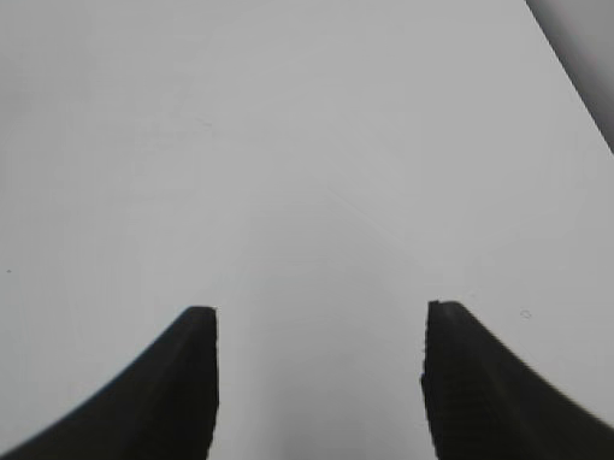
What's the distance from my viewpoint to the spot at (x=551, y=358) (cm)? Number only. 36.7
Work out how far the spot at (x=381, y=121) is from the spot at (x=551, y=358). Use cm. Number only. 23.1
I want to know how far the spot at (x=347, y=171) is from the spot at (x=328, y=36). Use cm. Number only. 17.2
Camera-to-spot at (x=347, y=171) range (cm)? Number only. 45.7
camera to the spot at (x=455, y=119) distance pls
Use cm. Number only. 49.5
